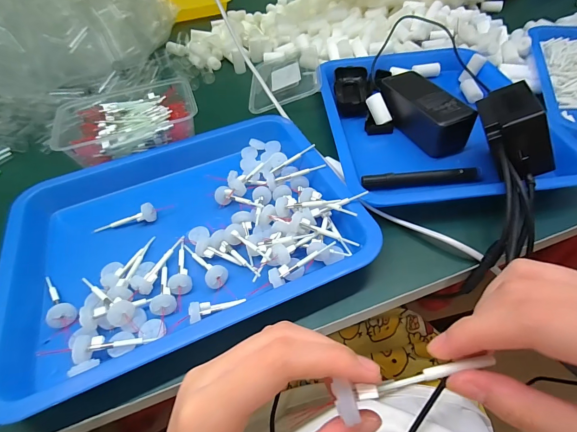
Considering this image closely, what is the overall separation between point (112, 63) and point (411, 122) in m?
0.504

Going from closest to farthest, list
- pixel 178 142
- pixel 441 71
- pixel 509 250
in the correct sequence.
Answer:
pixel 509 250, pixel 178 142, pixel 441 71

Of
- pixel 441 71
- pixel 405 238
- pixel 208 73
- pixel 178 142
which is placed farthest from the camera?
pixel 208 73

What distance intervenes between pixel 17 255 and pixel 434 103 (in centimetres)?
47.5

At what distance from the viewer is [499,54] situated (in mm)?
510

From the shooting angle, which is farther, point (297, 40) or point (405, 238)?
point (297, 40)

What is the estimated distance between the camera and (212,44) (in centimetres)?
63.6

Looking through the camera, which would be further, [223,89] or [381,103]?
[223,89]

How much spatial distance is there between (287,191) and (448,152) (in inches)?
8.14

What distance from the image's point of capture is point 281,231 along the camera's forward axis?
1.040 ft

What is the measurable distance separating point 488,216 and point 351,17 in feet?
1.633

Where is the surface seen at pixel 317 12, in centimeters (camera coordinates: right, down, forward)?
(6.1, -42.8, 67.3)

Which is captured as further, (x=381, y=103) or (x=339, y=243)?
(x=381, y=103)

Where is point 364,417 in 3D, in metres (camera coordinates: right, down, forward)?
(0.034, 0.091, 0.144)

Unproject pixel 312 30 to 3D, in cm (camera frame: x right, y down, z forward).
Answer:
(4.7, -36.7, 63.5)

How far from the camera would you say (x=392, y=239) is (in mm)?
327

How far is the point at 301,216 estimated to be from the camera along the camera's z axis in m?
0.307

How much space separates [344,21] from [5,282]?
651mm

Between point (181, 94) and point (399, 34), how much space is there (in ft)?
1.343

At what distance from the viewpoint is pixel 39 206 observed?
36.1 centimetres

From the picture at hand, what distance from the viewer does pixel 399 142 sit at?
0.421m

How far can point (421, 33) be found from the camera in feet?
1.930

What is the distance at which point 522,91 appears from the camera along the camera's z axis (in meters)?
0.323
